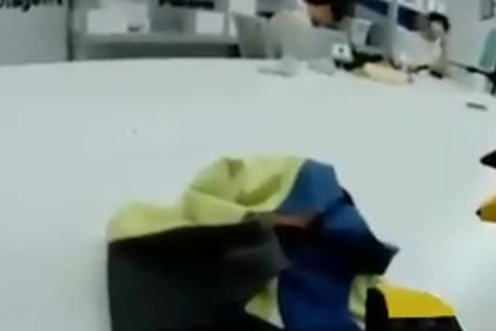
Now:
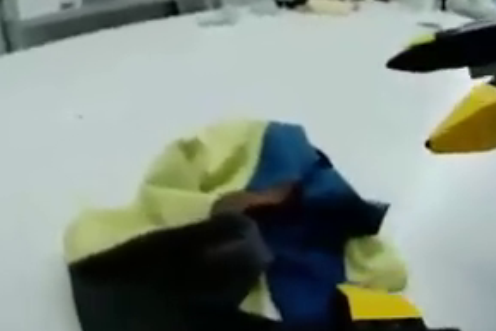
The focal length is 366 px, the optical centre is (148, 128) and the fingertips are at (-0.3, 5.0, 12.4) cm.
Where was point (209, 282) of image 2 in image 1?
[225, 280]
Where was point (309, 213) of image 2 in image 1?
[326, 242]
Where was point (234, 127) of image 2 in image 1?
[275, 159]
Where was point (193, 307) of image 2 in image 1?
[206, 300]
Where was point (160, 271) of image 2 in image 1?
[185, 263]
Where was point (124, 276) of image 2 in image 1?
[156, 260]
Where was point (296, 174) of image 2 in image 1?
[320, 206]
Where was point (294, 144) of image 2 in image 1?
[324, 181]
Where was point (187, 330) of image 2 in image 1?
[198, 318]
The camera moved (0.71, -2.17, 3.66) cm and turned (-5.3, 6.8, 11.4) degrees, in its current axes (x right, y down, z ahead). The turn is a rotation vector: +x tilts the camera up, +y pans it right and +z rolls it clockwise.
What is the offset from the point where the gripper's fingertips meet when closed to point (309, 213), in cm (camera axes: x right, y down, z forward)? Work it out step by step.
In image 1: (326, 242)
Lens distortion: large, but it has little effect on this depth
With the camera's turn undone = (326, 242) rotated by (5.3, -6.8, -11.4) degrees = (287, 171)
Parallax in y = 171 − 213 = -42 px
Pixels from centre = 171 − 128 = 43 px
Depth = (focal length × move down − pixels from centre × move ahead) ÷ parallax = (366 × (-2.17) − 43 × 3.66) ÷ (-42) = (-794.22 − 157.38) ÷ (-42) = -951.6 ÷ (-42) = 22.7 cm
Right of the camera ≈ 11.0 cm
Down from the camera ≈ 5.8 cm
Offset = (right, down, depth) − fingertips = (11.0, 5.8, 22.7) − (-0.3, 5.0, 12.4) = (11.3, 0.8, 10.3) cm
If I closed now, would that point be between the fingertips? no
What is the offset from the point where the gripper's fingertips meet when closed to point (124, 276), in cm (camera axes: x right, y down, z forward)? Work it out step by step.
In image 1: (156, 260)
Lens distortion: small
With the camera's turn undone = (156, 260) rotated by (5.3, -6.8, -11.4) degrees = (135, 223)
Parallax in y = 223 − 276 = -53 px
Pixels from centre = 223 − 128 = 95 px
Depth = (focal length × move down − pixels from centre × move ahead) ÷ parallax = (366 × (-2.17) − 95 × 3.66) ÷ (-53) = (-794.22 − 347.7) ÷ (-53) = -1141.92 ÷ (-53) = 21.5 cm
Right of the camera ≈ -1.5 cm
Down from the camera ≈ 9.3 cm
Offset = (right, down, depth) − fingertips = (-1.5, 9.3, 21.5) − (-0.3, 5.0, 12.4) = (-1.2, 4.3, 9.1) cm
If I closed now, would that point be between the fingertips? no
